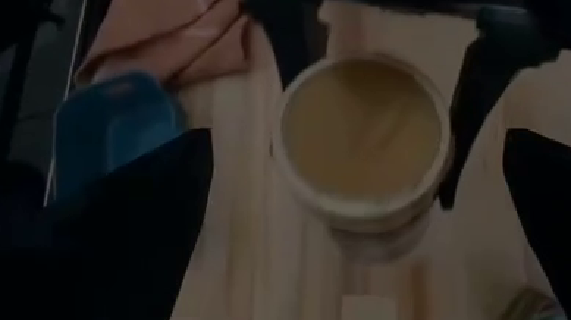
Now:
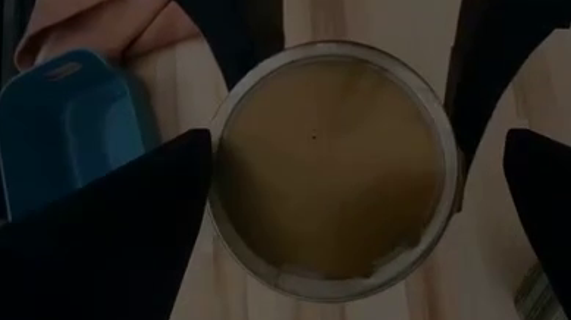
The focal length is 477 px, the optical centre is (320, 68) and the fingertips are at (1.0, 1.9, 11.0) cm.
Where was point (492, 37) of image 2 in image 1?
[483, 73]
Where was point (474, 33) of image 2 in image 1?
[471, 70]
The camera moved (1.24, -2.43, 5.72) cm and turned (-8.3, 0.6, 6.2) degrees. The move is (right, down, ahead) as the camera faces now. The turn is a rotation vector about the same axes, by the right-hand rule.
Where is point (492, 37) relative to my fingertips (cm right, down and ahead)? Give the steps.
Match in image 1: (483, 73)
Lens distortion: small
Without the rotation = (483, 73) rotated by (8.3, -0.6, -6.2) degrees = (475, -14)
Parallax in y = -14 - 37 = -51 px
Pixels from centre = -14 - 68 = -82 px
Depth = (focal length × move down - pixels from centre × move ahead) / parallax = (477 × (-2.43) - (-82) × 5.72) / (-51) = (-1159.11 - (-469.04)) / (-51) = -690.07 / (-51) = 13.5 cm
Right of the camera = (x - centre x) × depth / focal length = (492 - 320) × 13.5 / 477 = 4.9 cm
Down from the camera = (y - centre y) × depth / focal length = (37 - 68) × 13.5 / 477 = -0.9 cm
Offset = (right, down, depth) - fingertips = (4.9, -0.9, 13.5) - (1.0, 1.9, 11.0) = (3.9, -2.8, 2.5) cm
Is that point where the fingertips would close? no
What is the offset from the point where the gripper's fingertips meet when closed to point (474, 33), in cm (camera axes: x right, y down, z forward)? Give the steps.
Match in image 1: (471, 70)
Lens distortion: small
Without the rotation = (471, 70) rotated by (8.3, -0.6, -6.2) degrees = (463, -16)
Parallax in y = -16 - 33 = -49 px
Pixels from centre = -16 - 68 = -84 px
Depth = (focal length × move down - pixels from centre × move ahead) / parallax = (477 × (-2.43) - (-84) × 5.72) / (-49) = (-1159.11 - (-480.48)) / (-49) = -678.63 / (-49) = 13.8 cm
Right of the camera = (x - centre x) × depth / focal length = (474 - 320) × 13.8 / 477 = 4.5 cm
Down from the camera = (y - centre y) × depth / focal length = (33 - 68) × 13.8 / 477 = -1.0 cm
Offset = (right, down, depth) - fingertips = (4.5, -1.0, 13.8) - (1.0, 1.9, 11.0) = (3.5, -2.9, 2.8) cm
Is that point where the fingertips would close? no
